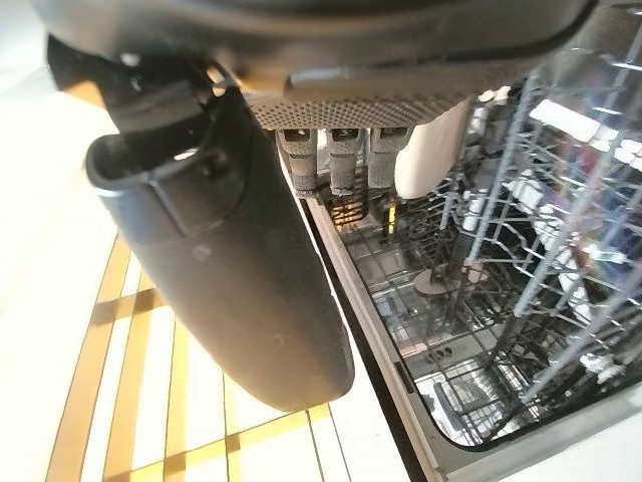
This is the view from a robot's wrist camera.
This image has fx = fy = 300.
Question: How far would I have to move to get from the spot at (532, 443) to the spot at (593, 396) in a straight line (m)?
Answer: around 0.111 m

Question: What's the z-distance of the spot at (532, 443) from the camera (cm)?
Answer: around 29.0 cm

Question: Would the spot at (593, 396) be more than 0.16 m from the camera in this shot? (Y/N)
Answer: Y

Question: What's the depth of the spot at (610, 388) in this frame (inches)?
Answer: around 13.2 in

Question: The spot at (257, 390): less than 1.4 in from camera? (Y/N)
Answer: N

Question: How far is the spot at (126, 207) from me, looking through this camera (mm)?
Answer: around 49 mm

